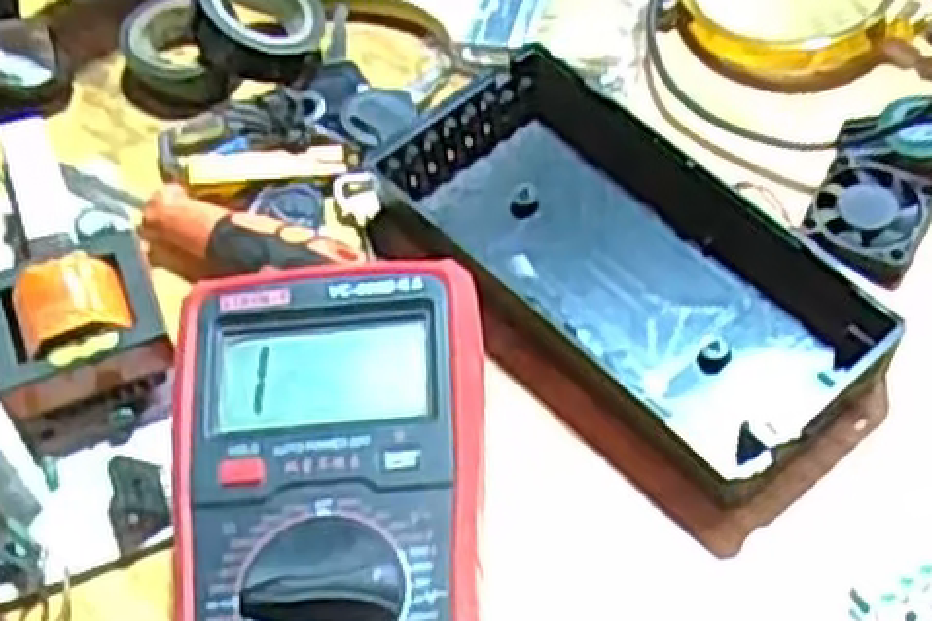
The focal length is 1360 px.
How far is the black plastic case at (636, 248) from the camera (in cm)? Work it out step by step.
Endpoints: (445, 101), (829, 421)
Physical span ≈ 17.2 cm
Apparent span = √((829 - 445)² + (421 - 101)²) = 500 px
Depth = focal length × physical span / apparent span = 1360 × 17.2 / 500 = 46.8 cm
